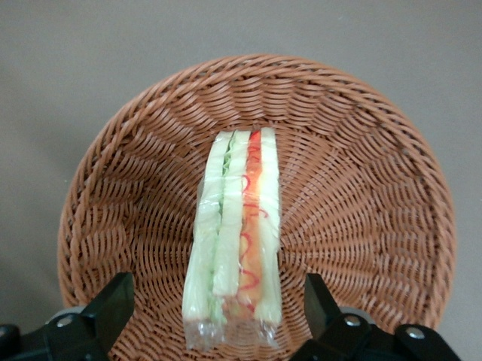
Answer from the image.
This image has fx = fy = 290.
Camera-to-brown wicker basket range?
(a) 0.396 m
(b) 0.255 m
b
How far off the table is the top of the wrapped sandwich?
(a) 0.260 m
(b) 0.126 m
b
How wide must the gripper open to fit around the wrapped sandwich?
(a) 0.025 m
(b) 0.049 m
b
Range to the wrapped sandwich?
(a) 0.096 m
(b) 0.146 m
b
